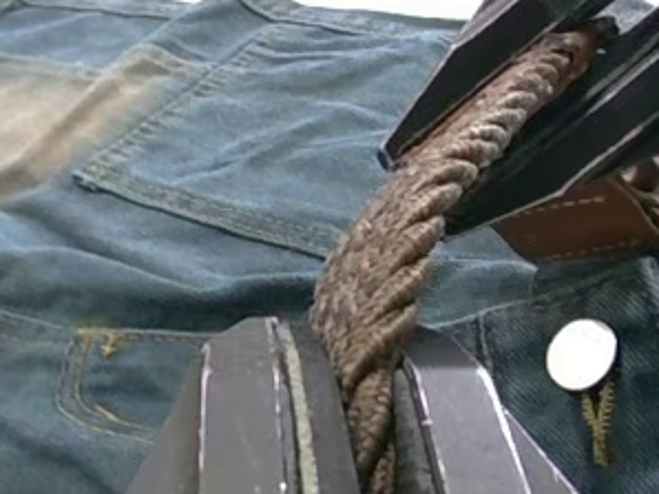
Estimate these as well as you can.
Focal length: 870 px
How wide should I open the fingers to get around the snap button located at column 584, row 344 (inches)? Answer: About 0.6 in
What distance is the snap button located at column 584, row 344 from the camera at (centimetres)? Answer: About 20.9 cm
